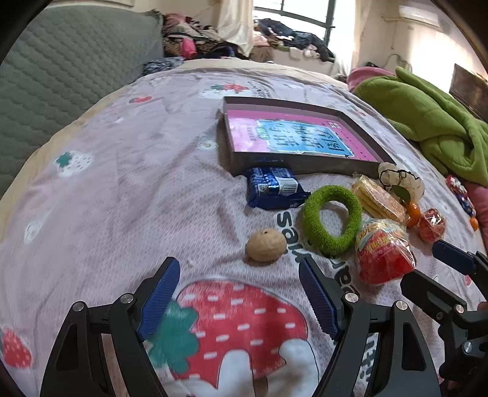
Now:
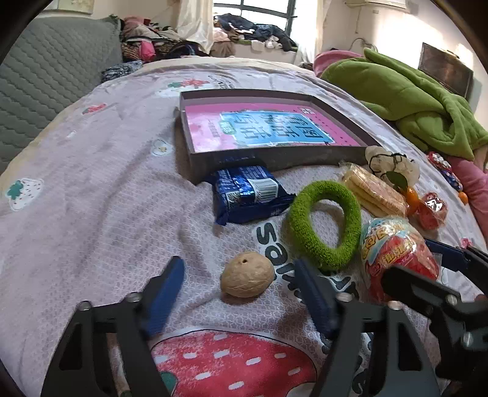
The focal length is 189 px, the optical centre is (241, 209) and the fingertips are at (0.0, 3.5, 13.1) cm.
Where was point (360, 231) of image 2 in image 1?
[358, 227]
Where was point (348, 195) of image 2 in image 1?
[353, 199]
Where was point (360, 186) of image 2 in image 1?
[366, 194]
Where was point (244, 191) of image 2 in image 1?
[272, 185]
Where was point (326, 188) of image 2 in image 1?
[335, 191]
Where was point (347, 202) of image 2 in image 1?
[351, 204]
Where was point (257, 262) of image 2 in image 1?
[275, 234]
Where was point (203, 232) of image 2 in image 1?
[237, 210]
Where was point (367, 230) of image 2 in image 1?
[362, 225]
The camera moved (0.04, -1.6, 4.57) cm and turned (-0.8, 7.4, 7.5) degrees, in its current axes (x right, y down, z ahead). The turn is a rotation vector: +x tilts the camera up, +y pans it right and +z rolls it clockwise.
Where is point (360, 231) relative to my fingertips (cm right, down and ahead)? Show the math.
In image 1: (358, 227)
Lens distortion: large, but it mostly cancels out here
Without the rotation = (358, 227) rotated by (0.8, -7.4, -7.5) degrees = (328, 210)
Parallax in x = 328 - 360 = -32 px
Pixels from centre = 328 - 241 = 87 px
Depth = (focal length * move right - pixels from centre * move ahead) / parallax = (189 * 0.04 - 87 * 4.57) / (-32) = (7.56 - 397.59) / (-32) = -390.03 / (-32) = 12.2 cm
Right of the camera ~ 9.0 cm
Down from the camera ~ 1.7 cm
Offset = (right, down, depth) - fingertips = (9.0, 1.7, 12.2) - (0.0, 3.5, 13.1) = (9.0, -1.8, -0.9) cm
Between the fingers? no
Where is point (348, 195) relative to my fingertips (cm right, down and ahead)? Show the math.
In image 1: (353, 199)
Lens distortion: too large to triangulate
Depth by eye ~ 14.8 cm
Right of the camera ~ 9.5 cm
Down from the camera ~ -1.3 cm
Offset = (right, down, depth) - fingertips = (9.5, -1.3, 14.8) - (0.0, 3.5, 13.1) = (9.5, -4.8, 1.7) cm
Between the fingers? no
